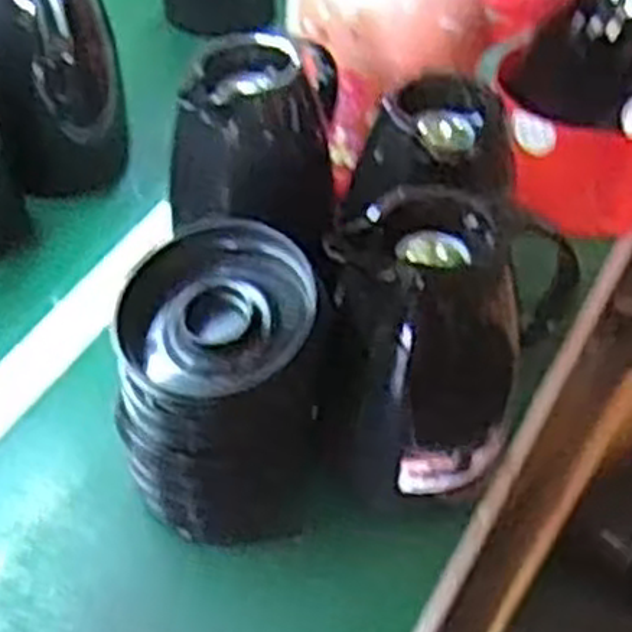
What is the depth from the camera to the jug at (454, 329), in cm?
65.2
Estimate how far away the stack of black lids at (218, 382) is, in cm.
65.8
